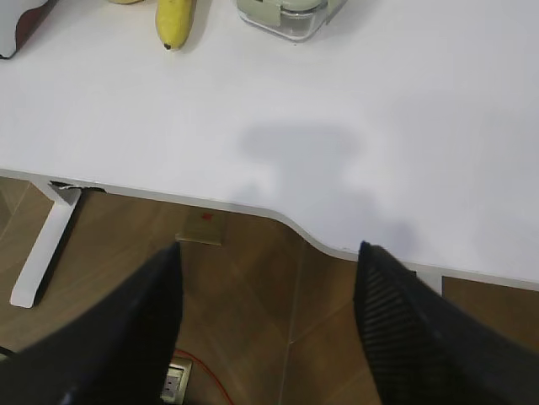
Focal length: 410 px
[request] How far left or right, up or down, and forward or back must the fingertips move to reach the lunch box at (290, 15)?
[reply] 2.6 centimeters right / 5.9 centimeters up / 29.1 centimeters forward.
